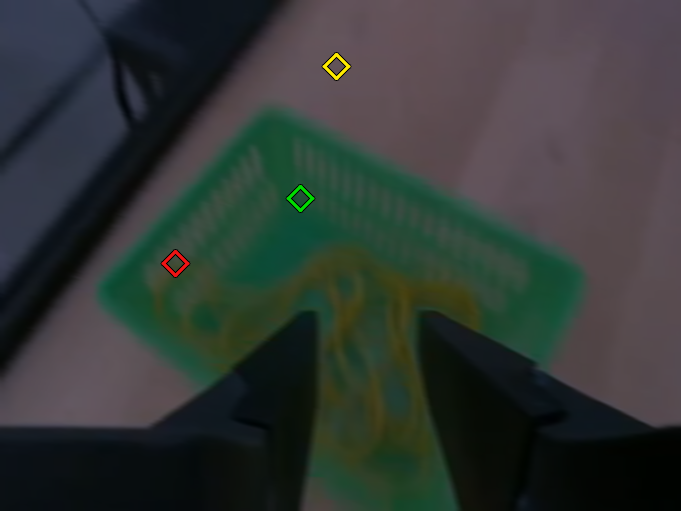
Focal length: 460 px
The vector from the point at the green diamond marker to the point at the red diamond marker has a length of 7.4 cm.
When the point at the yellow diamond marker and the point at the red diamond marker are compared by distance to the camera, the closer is the point at the red diamond marker.
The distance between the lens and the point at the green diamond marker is 23.9 cm.
